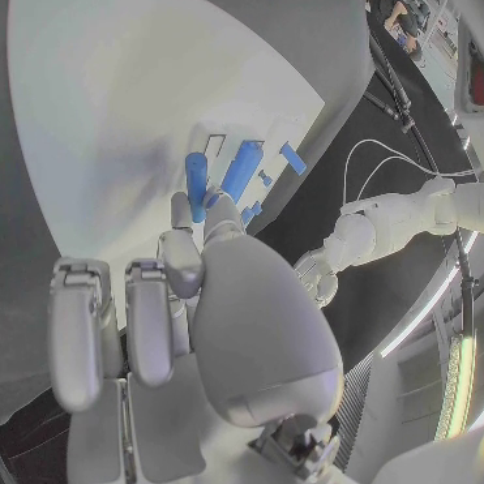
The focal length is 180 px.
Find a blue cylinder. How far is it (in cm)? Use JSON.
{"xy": [249, 155], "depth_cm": 14.4}
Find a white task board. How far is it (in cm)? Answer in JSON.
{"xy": [116, 76], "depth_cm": 5.8}
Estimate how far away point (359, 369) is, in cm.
125.9
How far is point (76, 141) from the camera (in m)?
0.065
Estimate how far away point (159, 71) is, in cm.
7.1
